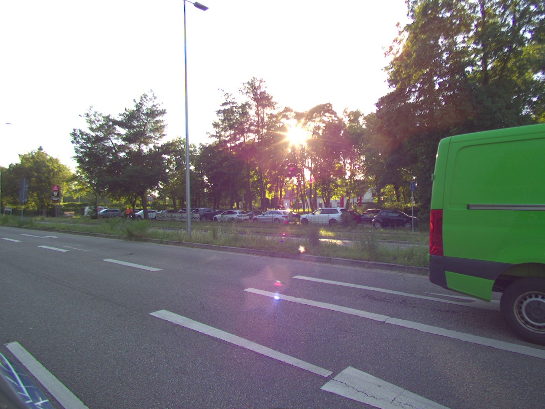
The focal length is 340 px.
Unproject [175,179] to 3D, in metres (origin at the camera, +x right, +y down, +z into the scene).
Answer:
(-17.14, -4.33, 60.76)

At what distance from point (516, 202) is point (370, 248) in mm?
4862

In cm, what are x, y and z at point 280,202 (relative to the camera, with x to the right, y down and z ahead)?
(147, -35, 6130)

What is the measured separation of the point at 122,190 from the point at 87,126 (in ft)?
28.5

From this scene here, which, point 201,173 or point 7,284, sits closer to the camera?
point 7,284

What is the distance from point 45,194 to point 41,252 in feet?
215

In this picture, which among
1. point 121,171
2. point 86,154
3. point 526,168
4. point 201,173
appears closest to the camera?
point 526,168

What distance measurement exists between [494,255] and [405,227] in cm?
2373

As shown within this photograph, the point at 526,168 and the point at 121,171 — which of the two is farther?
the point at 121,171

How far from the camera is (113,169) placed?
126 ft

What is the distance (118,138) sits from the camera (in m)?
40.8

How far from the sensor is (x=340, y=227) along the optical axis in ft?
88.2

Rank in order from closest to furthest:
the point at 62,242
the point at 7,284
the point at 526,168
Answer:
the point at 526,168
the point at 7,284
the point at 62,242

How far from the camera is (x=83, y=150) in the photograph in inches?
1480

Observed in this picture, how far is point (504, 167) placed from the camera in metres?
3.76

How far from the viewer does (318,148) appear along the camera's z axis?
45.6m

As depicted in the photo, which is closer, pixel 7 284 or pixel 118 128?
pixel 7 284

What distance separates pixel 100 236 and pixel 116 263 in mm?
9694

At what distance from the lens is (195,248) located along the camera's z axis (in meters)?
12.5

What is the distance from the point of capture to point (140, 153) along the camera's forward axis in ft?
128

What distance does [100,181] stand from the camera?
3672 centimetres

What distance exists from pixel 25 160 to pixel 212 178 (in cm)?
4176

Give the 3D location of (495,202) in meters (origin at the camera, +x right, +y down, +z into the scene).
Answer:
(2.55, -0.02, 3.81)
